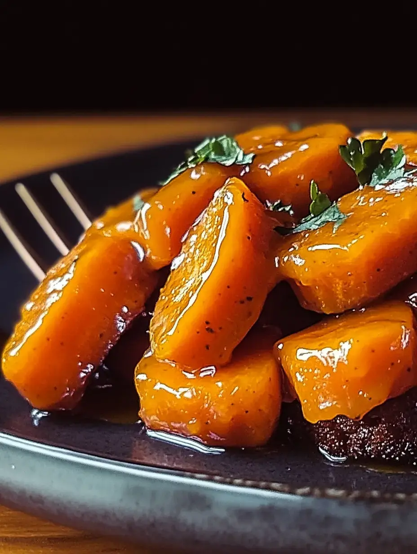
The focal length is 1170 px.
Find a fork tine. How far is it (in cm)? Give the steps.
Position in the image: (42, 218)
Opposite edges: (17, 183), (66, 254)
Span in the image = √((66 − 17)² + (254 − 183)²) = 86 px
Real span ≈ 2.6 cm
Depth = focal length × real span ÷ span in the image = 1170 × 2.6 ÷ 86 = 35.4 cm
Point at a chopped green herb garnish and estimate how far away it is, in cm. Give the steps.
Position in the image: (214, 154)
Opposite edges: (162, 183), (252, 153)
Span in the image = √((252 − 162)² + (183 − 153)²) = 95 px
Real span ≈ 2.1 cm
Depth = focal length × real span ÷ span in the image = 1170 × 2.1 ÷ 95 = 25.9 cm
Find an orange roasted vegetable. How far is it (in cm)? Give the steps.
Position in the image: (216, 281)
Opposite edges: (181, 364), (252, 194)
Span in the image = √((252 − 181)² + (364 − 194)²) = 184 px
Real span ≈ 3.7 cm
Depth = focal length × real span ÷ span in the image = 1170 × 3.7 ÷ 184 = 23.5 cm
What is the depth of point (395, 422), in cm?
23.1
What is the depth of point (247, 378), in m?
0.233
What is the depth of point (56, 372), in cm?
24.9
